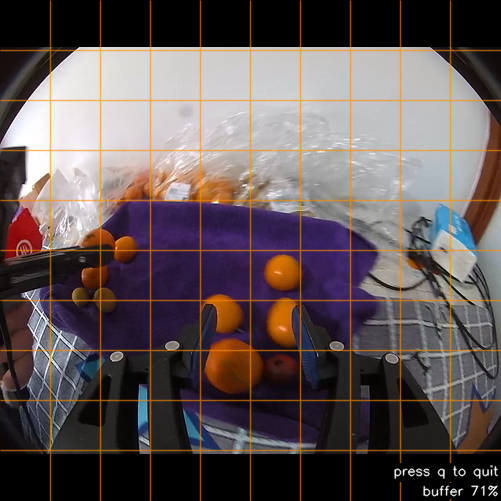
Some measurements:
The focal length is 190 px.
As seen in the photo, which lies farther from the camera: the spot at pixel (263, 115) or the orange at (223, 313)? the spot at pixel (263, 115)
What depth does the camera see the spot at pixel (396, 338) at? 5.5in
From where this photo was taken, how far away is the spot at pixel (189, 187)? 10.8in
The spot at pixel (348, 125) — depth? 9.4in
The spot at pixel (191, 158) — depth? 11.5in
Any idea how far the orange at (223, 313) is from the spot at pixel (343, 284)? 4.0in
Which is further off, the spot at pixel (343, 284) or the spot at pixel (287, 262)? the spot at pixel (287, 262)
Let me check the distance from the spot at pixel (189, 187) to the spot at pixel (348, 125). 11.3in
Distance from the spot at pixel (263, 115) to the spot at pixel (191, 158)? 5.7in
